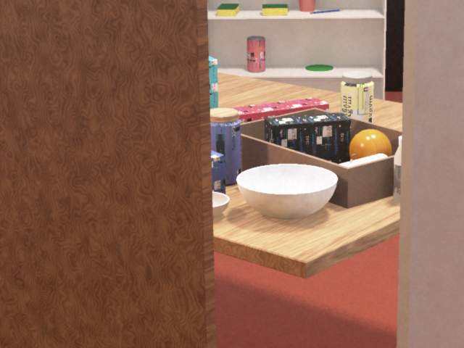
### From the camera, how far is the bowl at column 287, row 183?
(A) 7.0 ft
(B) 11.6 ft
A

### From the camera, how far is pixel column 365, row 153?
(A) 11.0 ft
(B) 7.3 ft
(C) 4.9 ft
(D) 16.6 ft
B

### From the camera, how far is pixel column 308, row 151?
(A) 5.2 ft
(B) 7.5 ft
B

### From the camera, how far is the box at column 312, row 135?
(A) 14.5 ft
(B) 7.5 ft
B

### From the camera, how far is pixel column 94, row 121?
(A) 11.8 ft
(B) 5.6 ft
B

### From the camera, how far is pixel column 170, row 68?
(A) 16.6 ft
(B) 7.7 ft
(C) 5.2 ft
(D) 11.3 ft
C

